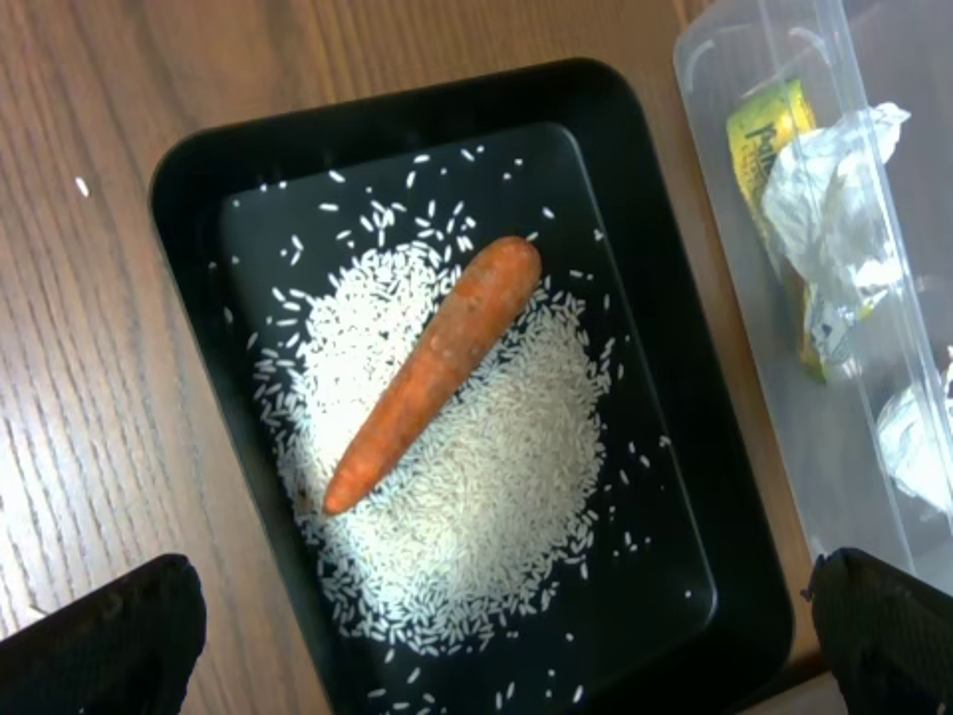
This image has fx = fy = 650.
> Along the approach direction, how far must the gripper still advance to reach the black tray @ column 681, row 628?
Close to 14.5 cm.
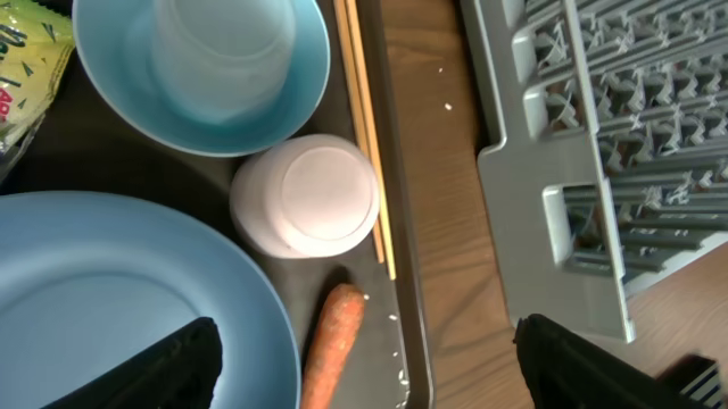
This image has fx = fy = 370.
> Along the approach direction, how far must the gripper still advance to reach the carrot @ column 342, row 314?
Close to 10.8 cm.
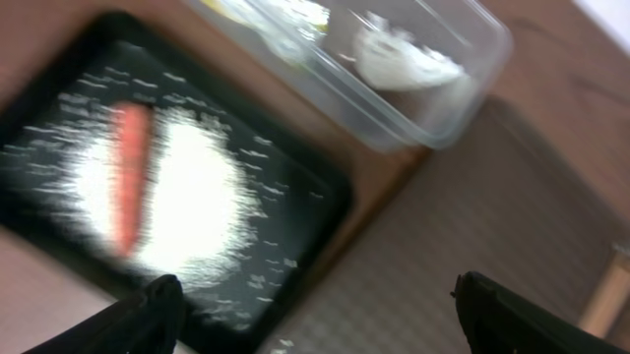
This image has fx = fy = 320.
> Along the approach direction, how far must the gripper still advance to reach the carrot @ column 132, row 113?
Close to 18.9 cm.
